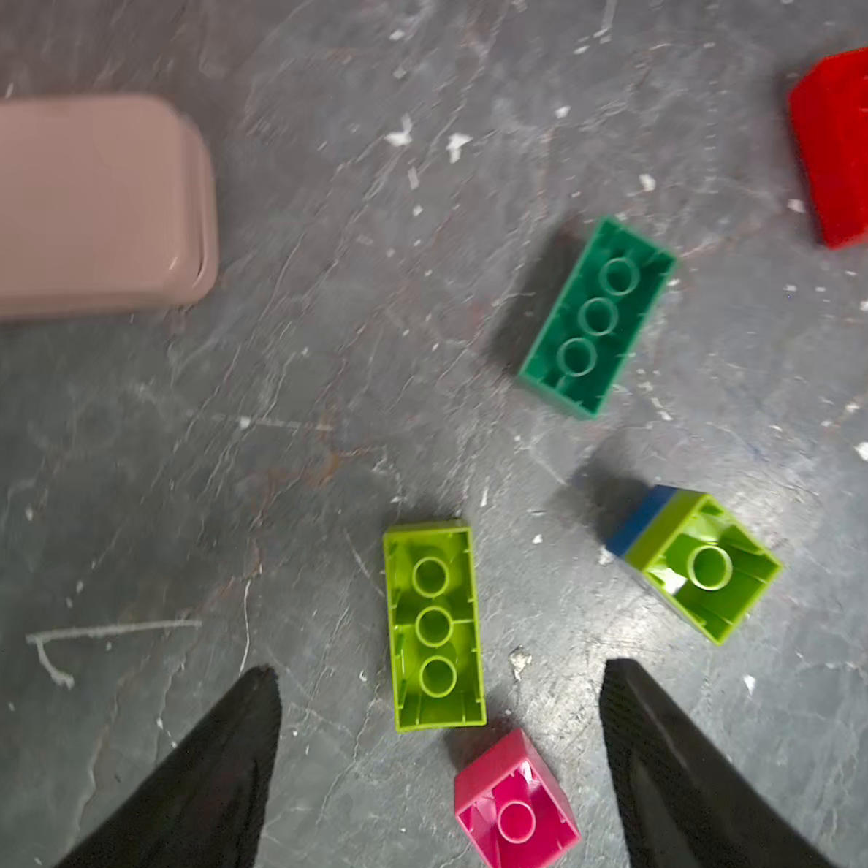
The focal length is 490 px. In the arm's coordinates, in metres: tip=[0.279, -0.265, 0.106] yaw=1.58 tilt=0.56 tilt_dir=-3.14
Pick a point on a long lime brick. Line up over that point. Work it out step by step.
Long lime brick: at (434, 622)
Spot straight below the gripper: (441, 593)
Error right in the picture ≈ -0.002 m
Error up in the picture ≈ -0.011 m
Picture right, in the arm's axes = (cos(yaw), sin(yaw)) = (cos(1.58), sin(1.58)) = (-0.009, 1.000)
Picture up, in the arm's axes = (-sin(yaw), cos(yaw)) = (-1.000, -0.009)
Move = error right * picture right + error up * picture up = -0.002 * (-0.009, 1.000) + (-0.011) * (-1.000, -0.009) = (0.011, -0.002) m
Goal = tip + move = (0.279, -0.265) + (0.011, -0.002) = (0.290, -0.267) m
Distance to move = sqrt(0.011^2 + (-0.002)^2) = 0.011 m
Already lined up (within 0.02 m)? 0.011 < 0.02, so yes
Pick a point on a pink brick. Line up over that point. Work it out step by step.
Pink brick: at (518, 805)
Spot straight below the gripper: (441, 593)
Error right in the picture ≈ 0.026 m
Error up in the picture ≈ -0.067 m
Picture right, in the arm's axes = (cos(yaw), sin(yaw)) = (cos(1.58), sin(1.58)) = (-0.009, 1.000)
Picture up, in the arm's axes = (-sin(yaw), cos(yaw)) = (-1.000, -0.009)
Move = error right * picture right + error up * picture up = 0.026 * (-0.009, 1.000) + (-0.067) * (-1.000, -0.009) = (0.067, 0.027) m
Goal = tip + move = (0.279, -0.265) + (0.067, 0.027) = (0.346, -0.238) m
Distance to move = sqrt(0.067^2 + 0.027^2) = 0.072 m
Already lined up (within 0.02 m)? 0.072 >= 0.02, so no
